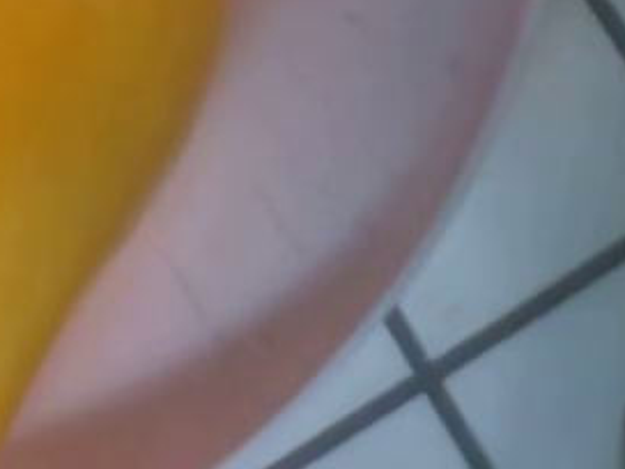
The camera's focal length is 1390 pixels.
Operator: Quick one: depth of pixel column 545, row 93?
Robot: Along the camera's viewing axis, pixel column 545, row 93 is 172mm out.
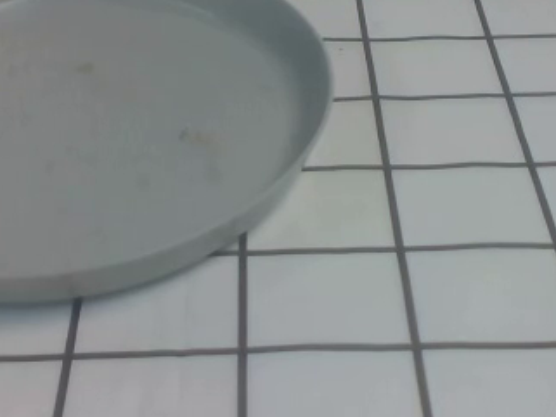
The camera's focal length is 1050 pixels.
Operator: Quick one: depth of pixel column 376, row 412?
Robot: Along the camera's viewing axis, pixel column 376, row 412 is 283mm out.
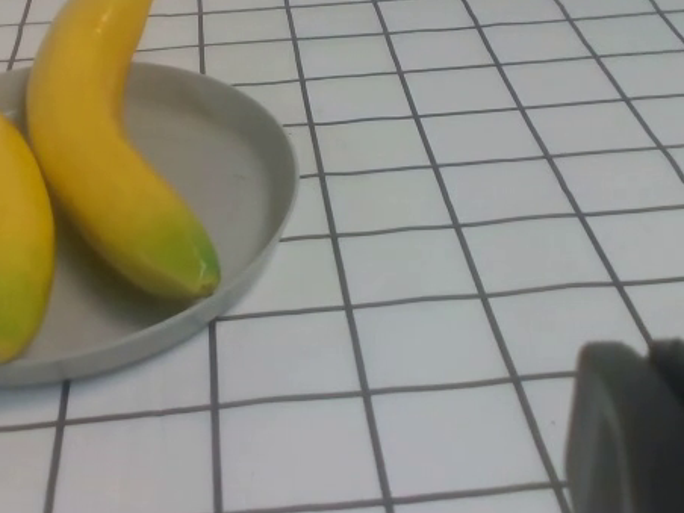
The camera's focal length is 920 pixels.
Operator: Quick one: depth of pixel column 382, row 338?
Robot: Along the camera's viewing axis, pixel column 382, row 338 is 324mm out.
